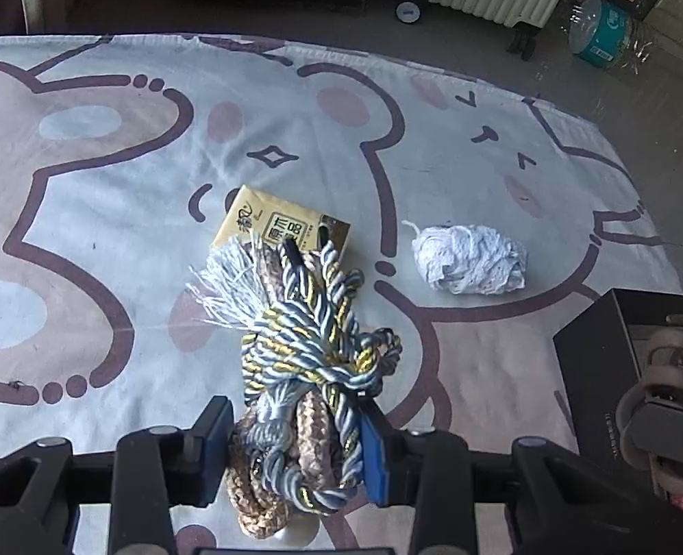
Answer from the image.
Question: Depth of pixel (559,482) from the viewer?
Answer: 3.4 in or so.

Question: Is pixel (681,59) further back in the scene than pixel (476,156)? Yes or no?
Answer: Yes.

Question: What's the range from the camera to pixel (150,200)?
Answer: That's 12.6 in.

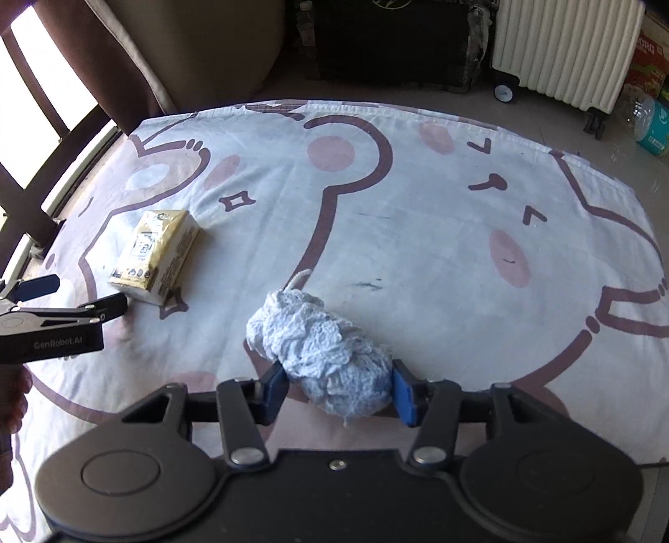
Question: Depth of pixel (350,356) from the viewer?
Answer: 4.8 in or so.

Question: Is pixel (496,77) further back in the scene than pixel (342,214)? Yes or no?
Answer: Yes.

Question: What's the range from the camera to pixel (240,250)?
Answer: That's 8.7 in.

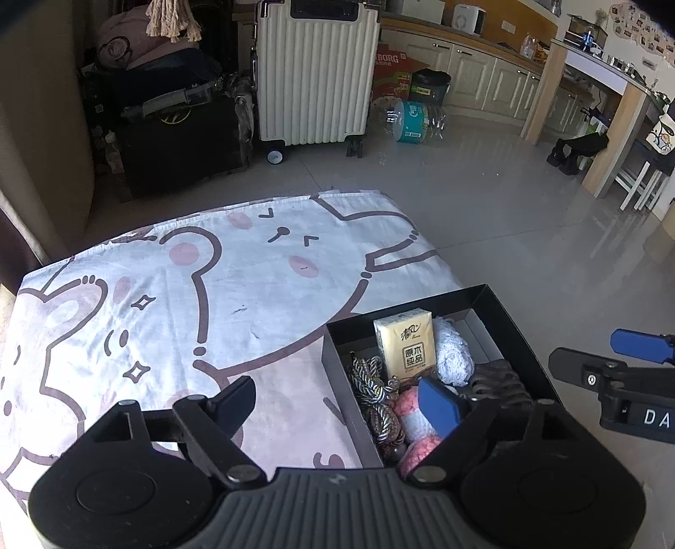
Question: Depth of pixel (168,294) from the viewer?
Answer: 14.4 in or so.

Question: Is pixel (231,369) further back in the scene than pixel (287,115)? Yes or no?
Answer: No.

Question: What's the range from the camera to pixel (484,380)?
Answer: That's 11.3 in.

